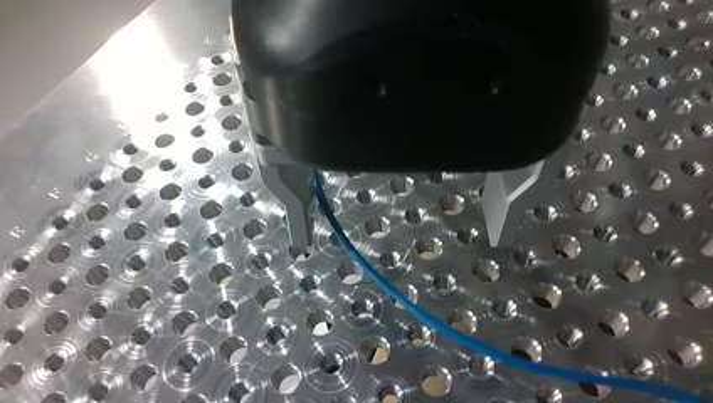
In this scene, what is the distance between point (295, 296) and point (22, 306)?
96mm

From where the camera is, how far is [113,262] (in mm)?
185

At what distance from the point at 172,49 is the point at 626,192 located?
21.0 centimetres

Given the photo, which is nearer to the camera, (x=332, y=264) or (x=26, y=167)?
(x=332, y=264)

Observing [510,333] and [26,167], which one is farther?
[26,167]

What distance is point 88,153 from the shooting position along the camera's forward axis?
0.22 m

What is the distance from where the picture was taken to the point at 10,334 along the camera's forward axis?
17.3 cm

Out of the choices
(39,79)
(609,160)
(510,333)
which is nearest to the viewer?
(510,333)

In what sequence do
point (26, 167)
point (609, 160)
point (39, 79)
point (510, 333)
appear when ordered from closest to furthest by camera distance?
point (510, 333) < point (609, 160) < point (26, 167) < point (39, 79)

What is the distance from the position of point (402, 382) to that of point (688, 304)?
0.299ft

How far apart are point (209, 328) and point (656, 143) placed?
17.4 centimetres

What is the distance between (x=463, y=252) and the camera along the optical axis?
0.17 metres

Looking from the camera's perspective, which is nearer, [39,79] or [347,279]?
[347,279]

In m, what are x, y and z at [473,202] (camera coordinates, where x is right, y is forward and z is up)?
(0.040, 0.184, 0.005)

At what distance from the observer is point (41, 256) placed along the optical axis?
18.9 cm

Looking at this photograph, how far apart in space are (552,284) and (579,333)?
0.02 meters

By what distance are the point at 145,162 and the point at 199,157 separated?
2.2cm

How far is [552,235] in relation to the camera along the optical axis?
0.571ft

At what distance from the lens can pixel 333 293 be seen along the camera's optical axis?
0.558ft

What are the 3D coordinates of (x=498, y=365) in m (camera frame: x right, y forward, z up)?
(0.040, 0.152, -0.044)

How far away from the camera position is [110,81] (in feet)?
0.79

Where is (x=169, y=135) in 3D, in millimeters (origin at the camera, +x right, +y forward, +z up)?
(-82, 217, 35)

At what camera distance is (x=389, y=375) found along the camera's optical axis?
154 mm
